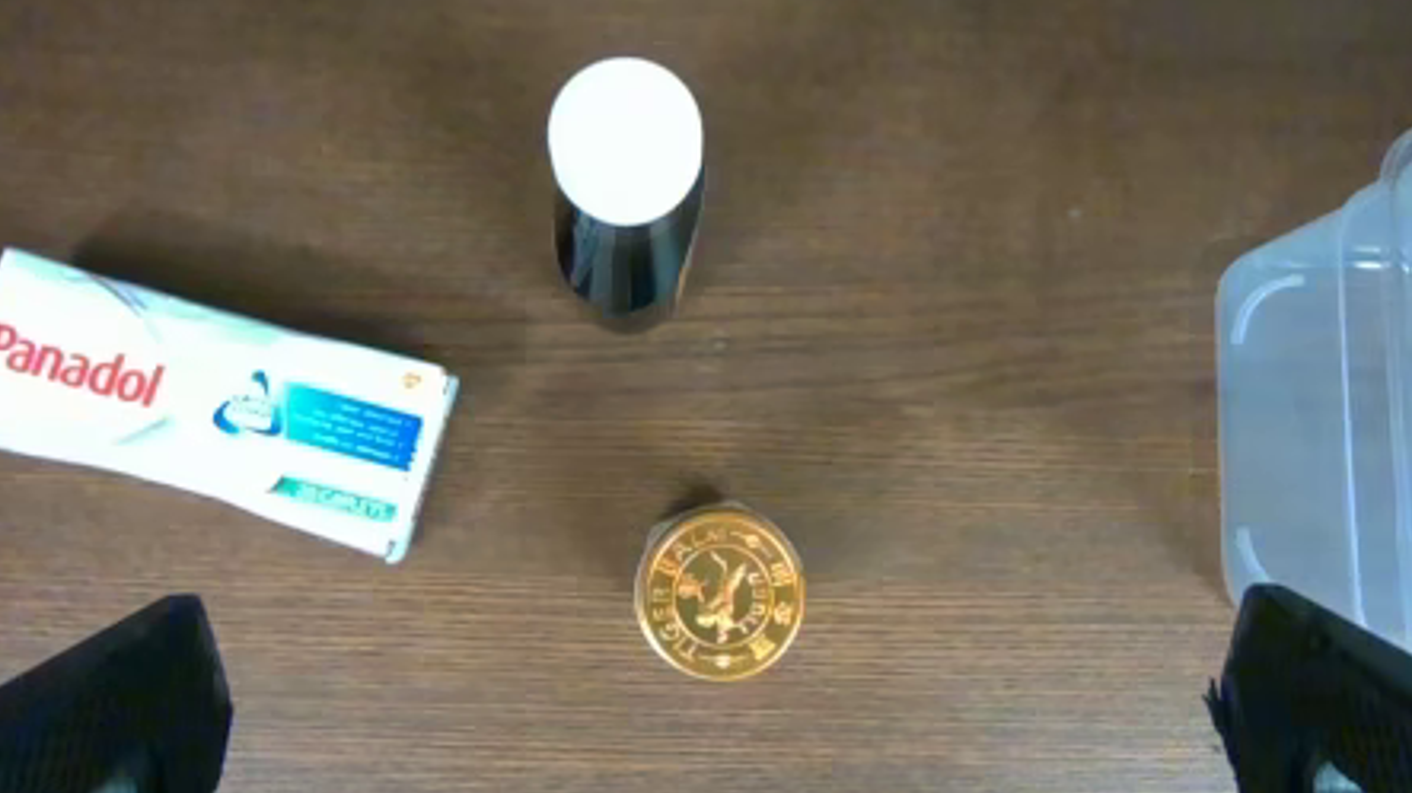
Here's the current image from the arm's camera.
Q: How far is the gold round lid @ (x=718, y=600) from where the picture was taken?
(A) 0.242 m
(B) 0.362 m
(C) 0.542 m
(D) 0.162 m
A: (A) 0.242 m
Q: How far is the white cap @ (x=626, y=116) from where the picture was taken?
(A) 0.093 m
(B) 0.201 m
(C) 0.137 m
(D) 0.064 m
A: (B) 0.201 m
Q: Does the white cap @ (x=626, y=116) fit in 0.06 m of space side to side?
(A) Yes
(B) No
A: (A) Yes
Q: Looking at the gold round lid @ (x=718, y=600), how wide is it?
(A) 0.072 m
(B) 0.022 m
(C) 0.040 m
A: (C) 0.040 m
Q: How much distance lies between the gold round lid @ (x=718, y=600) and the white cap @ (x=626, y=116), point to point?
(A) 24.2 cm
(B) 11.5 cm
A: (B) 11.5 cm
